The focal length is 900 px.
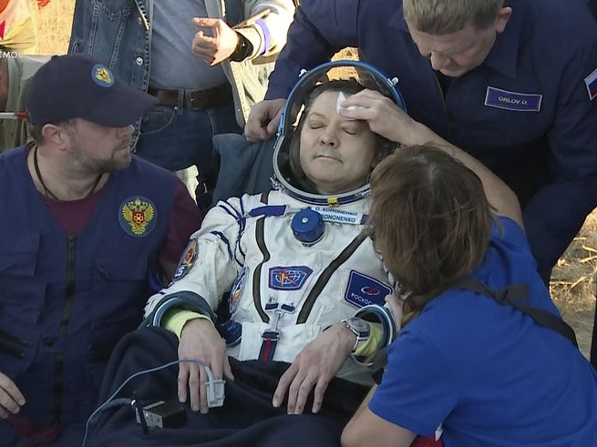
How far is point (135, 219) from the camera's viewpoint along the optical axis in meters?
2.74

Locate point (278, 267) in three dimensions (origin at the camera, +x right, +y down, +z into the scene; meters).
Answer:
(-0.06, 0.13, 2.63)

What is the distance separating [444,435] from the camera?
1.99 m

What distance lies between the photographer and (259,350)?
2.49m

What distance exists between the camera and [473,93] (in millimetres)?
2697

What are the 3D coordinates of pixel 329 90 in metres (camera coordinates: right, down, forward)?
(0.10, -0.43, 2.88)

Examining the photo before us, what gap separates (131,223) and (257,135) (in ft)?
1.86

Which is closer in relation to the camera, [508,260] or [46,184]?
[508,260]

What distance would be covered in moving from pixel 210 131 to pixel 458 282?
1.84 meters

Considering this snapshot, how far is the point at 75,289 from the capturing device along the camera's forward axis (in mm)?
2686

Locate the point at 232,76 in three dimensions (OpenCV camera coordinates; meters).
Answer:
(-0.25, -0.56, 3.40)

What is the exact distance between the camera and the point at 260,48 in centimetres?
330

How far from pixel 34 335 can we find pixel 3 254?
26 centimetres

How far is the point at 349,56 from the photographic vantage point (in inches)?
319

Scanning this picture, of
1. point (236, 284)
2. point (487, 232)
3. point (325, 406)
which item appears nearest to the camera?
point (487, 232)

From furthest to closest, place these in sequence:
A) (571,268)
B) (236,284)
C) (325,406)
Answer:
(571,268)
(236,284)
(325,406)

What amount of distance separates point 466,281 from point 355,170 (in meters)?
0.97

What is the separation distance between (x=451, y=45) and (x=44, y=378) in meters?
1.53

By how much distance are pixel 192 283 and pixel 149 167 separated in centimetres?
45

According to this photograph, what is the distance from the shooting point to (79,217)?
8.85 ft

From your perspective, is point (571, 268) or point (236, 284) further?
point (571, 268)

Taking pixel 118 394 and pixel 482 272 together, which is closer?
pixel 482 272

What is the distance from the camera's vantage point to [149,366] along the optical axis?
2393mm
